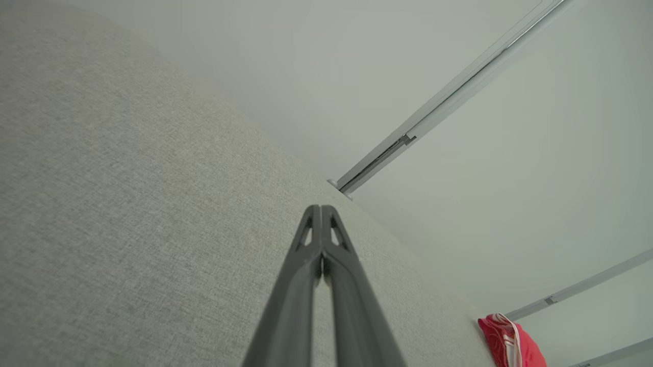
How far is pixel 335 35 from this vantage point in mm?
581

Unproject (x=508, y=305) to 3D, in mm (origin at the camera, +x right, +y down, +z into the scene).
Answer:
(813, 487, 1089)

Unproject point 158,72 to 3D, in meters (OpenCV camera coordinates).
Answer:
(-0.202, -0.150, 0.295)

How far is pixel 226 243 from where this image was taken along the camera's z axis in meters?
0.198

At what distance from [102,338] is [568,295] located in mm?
1474

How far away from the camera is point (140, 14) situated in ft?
1.852

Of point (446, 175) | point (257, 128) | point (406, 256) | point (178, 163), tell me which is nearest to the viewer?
point (178, 163)

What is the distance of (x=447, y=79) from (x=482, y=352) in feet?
2.003

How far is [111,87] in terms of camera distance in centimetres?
22.1

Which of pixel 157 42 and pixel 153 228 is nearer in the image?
pixel 153 228

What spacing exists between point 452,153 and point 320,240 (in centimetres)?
75.6

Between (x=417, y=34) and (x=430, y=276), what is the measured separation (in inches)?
21.41

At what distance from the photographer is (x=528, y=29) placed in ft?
1.817

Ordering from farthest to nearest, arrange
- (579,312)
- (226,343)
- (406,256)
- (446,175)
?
1. (579,312)
2. (446,175)
3. (406,256)
4. (226,343)

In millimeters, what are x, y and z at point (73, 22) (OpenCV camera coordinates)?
(-276, -190, 252)

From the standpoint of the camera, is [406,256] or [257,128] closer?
[257,128]

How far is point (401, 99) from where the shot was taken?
656mm

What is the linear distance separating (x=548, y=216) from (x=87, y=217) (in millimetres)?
1124

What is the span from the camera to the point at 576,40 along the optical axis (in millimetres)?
550

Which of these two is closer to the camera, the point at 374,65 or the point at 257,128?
the point at 257,128

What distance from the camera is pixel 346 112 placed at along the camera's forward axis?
681mm

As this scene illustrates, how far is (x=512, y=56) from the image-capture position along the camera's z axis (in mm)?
584

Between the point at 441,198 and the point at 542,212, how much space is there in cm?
35.2
